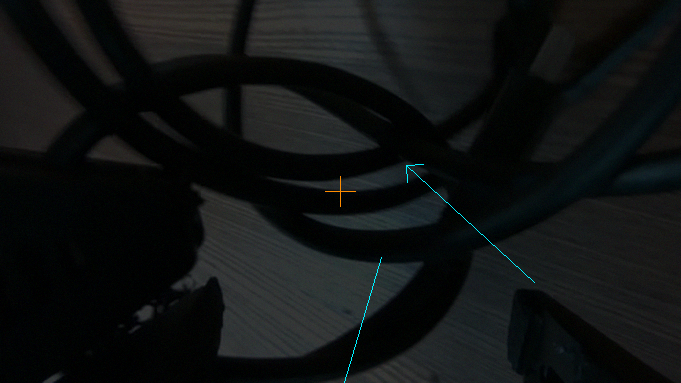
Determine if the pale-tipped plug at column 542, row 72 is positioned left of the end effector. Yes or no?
No
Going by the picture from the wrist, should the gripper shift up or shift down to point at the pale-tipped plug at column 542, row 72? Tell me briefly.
Move the hand up.
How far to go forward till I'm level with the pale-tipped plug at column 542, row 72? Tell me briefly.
1.3 inches ahead.
